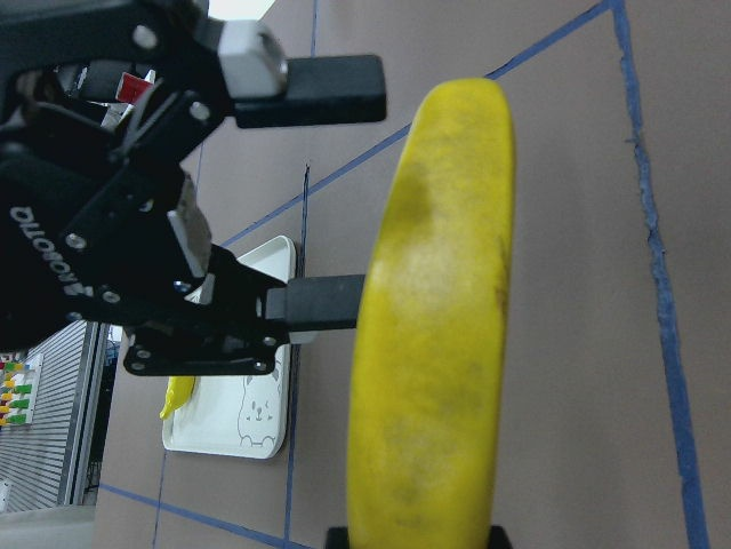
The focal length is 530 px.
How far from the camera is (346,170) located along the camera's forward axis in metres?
0.594

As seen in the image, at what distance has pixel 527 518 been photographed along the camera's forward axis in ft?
1.105

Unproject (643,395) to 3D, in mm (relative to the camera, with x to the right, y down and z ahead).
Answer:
(156, 69, 297)

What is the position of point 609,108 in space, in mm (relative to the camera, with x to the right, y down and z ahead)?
(161, -109, 349)

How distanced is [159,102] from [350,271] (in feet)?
1.314

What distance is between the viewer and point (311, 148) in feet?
2.206

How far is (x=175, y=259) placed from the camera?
185mm

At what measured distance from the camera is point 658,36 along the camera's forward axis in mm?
332

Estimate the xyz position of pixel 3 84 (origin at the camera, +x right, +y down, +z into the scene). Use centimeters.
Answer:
(-9.1, -4.7, 13.1)

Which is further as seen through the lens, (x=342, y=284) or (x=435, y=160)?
(x=342, y=284)

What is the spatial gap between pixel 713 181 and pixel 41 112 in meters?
0.316

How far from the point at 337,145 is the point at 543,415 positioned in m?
0.398

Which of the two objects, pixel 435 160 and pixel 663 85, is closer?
pixel 435 160

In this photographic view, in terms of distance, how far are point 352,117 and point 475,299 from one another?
0.062 meters

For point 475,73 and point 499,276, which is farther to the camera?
point 475,73

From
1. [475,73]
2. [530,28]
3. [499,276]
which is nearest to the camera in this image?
[499,276]

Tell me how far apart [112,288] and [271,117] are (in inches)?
3.75

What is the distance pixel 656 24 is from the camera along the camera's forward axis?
334 millimetres

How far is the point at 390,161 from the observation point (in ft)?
1.746

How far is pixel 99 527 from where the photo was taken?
106.8 cm

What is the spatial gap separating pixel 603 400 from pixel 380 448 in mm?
248

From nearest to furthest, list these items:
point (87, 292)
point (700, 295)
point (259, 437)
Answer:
point (87, 292)
point (700, 295)
point (259, 437)

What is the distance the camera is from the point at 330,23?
698 millimetres
